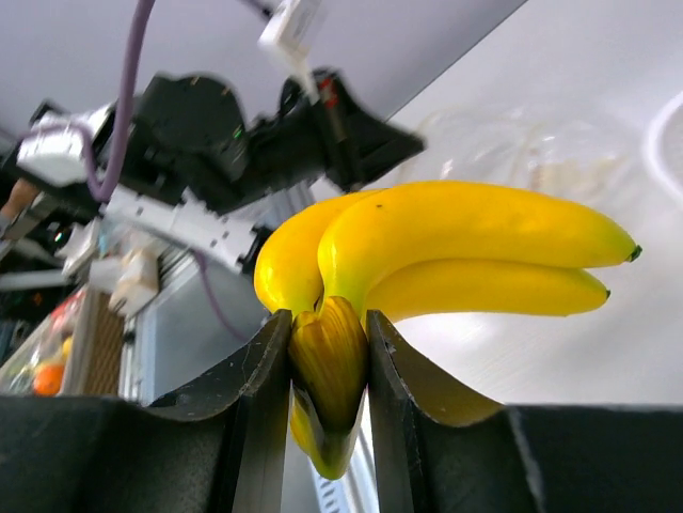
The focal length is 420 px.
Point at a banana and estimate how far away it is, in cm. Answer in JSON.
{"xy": [432, 285], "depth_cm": 19.3}
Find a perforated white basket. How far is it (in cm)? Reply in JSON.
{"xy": [663, 149], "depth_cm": 40.3}
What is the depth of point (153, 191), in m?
0.338
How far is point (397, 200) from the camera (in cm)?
18.2
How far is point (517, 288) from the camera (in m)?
0.210
